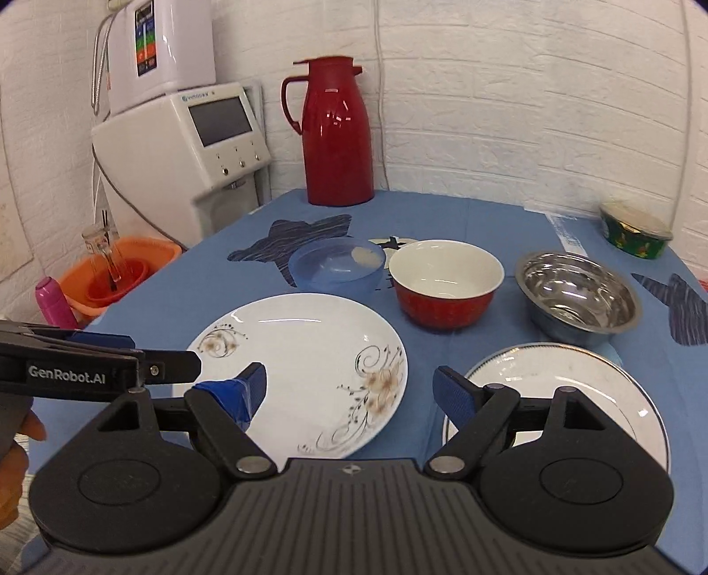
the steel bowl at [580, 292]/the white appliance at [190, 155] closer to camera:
the steel bowl
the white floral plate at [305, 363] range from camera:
27.5 cm
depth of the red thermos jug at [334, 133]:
56.5 cm
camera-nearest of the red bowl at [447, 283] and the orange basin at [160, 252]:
the red bowl
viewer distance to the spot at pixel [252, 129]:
68.0 cm
